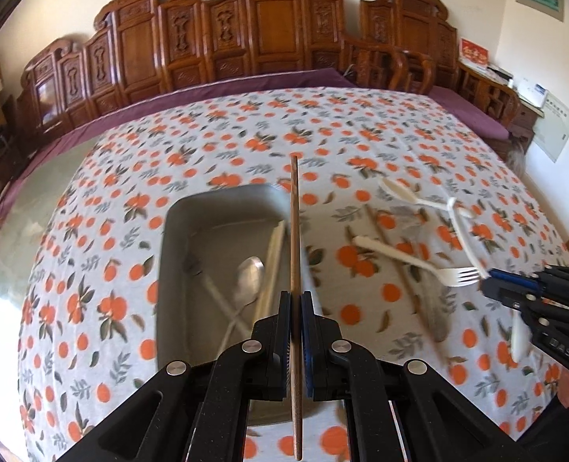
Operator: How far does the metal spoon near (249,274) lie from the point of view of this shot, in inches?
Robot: 9.4 in
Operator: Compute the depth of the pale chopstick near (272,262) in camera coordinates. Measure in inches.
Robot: 9.5 in
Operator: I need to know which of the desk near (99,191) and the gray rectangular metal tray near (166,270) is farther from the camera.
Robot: The desk
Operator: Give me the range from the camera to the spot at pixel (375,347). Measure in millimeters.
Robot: 189 mm
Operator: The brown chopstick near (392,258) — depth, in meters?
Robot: 0.246 m
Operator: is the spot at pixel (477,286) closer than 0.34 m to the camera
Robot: Yes
